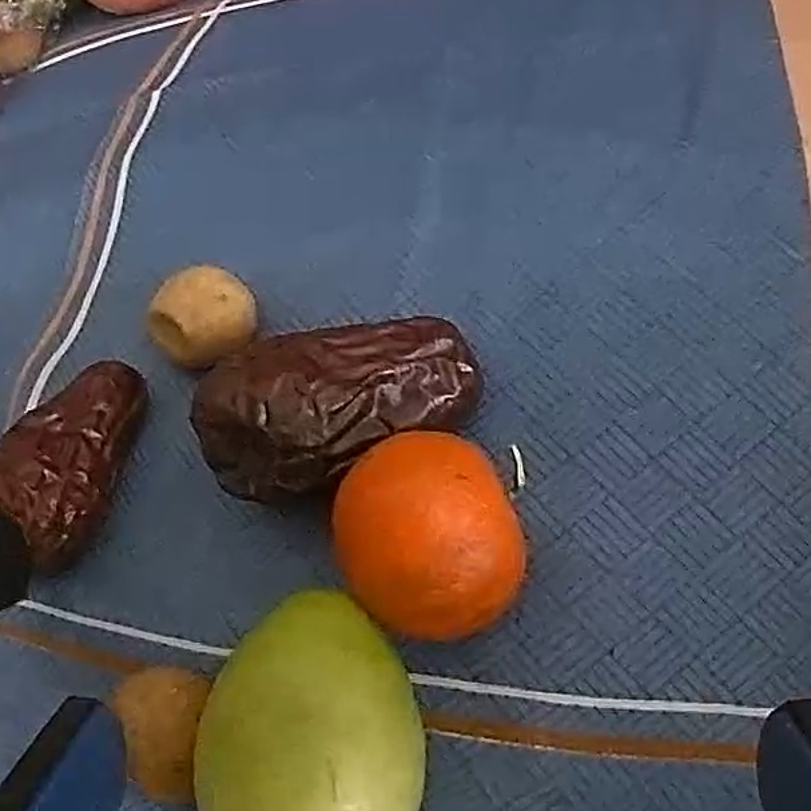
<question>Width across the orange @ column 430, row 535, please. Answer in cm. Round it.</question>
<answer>The orange @ column 430, row 535: about 3 centimeters.</answer>
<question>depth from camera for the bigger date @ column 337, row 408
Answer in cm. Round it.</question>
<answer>Its depth is about 14 centimeters.</answer>
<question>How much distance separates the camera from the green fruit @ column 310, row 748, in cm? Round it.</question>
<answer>Depth: 11 centimeters.</answer>
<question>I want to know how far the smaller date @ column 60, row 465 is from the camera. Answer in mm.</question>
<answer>Looks like 162 millimeters.</answer>
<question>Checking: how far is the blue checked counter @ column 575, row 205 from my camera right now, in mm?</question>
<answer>The blue checked counter @ column 575, row 205 sits about 172 millimeters away.</answer>
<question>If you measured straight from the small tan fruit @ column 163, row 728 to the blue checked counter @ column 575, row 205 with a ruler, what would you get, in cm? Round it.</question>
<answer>Roughly 14 centimeters in a straight line.</answer>
